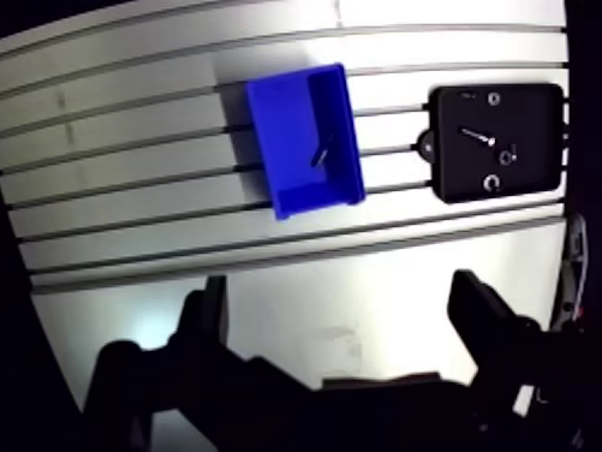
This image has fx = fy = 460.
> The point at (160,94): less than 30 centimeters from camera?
No.
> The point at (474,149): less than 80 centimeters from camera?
Yes.
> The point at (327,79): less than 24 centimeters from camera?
No.
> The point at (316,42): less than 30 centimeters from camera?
No.
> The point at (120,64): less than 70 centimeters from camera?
Yes.
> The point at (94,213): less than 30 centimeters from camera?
No.
